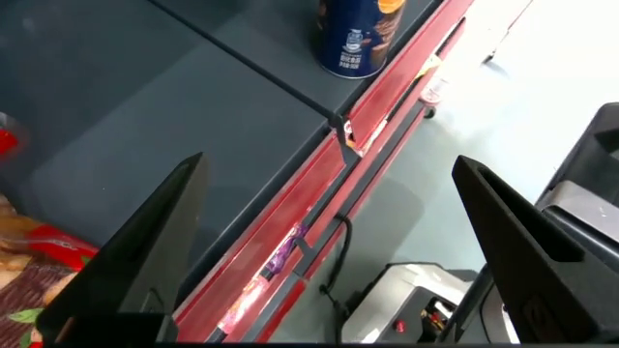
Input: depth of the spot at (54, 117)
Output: 242 millimeters
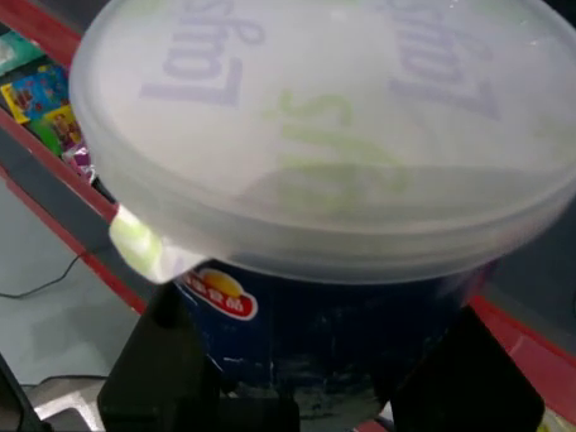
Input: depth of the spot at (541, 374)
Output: 266 millimeters
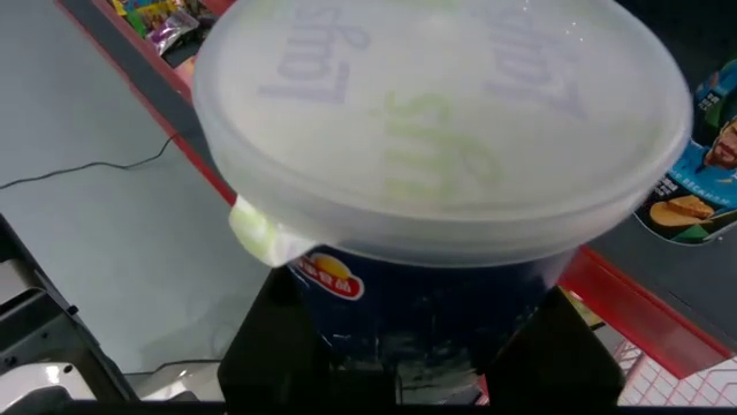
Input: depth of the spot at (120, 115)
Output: 1570 millimeters
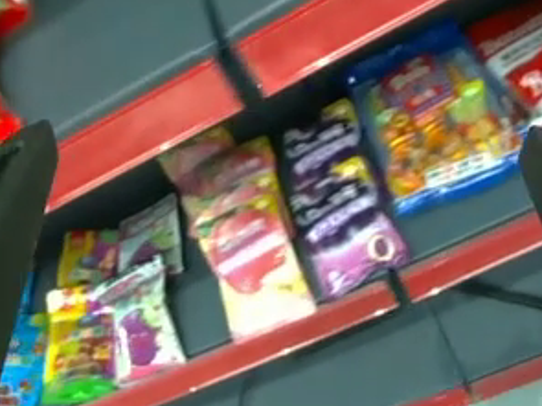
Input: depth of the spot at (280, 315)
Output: 740 millimeters
